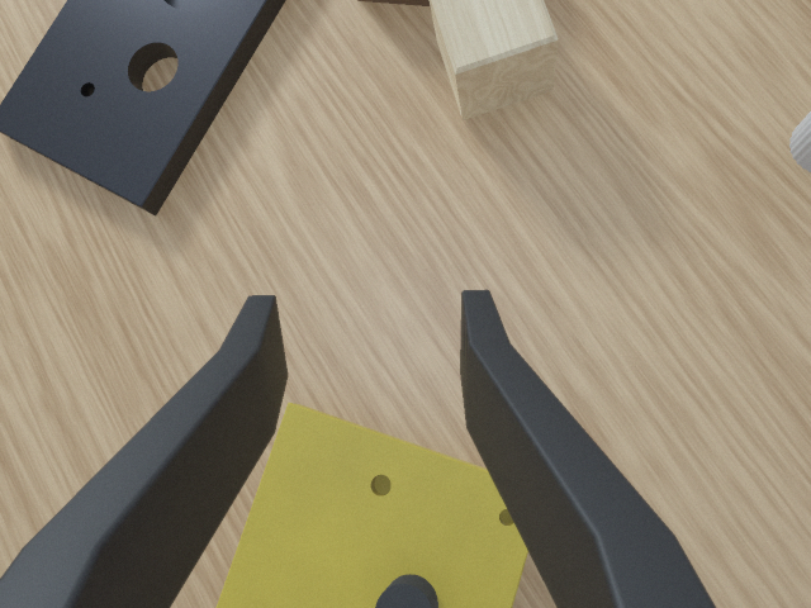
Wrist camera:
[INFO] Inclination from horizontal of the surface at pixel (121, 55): 0°
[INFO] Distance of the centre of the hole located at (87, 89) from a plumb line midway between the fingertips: 19.3 cm
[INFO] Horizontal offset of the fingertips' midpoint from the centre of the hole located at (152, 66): 17.7 cm
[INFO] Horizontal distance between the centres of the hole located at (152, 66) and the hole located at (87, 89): 3.1 cm
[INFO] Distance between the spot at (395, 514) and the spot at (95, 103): 21.3 cm
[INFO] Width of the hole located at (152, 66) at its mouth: 2.3 cm
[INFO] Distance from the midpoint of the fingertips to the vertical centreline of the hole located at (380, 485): 4.2 cm
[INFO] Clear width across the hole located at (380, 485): 0.7 cm
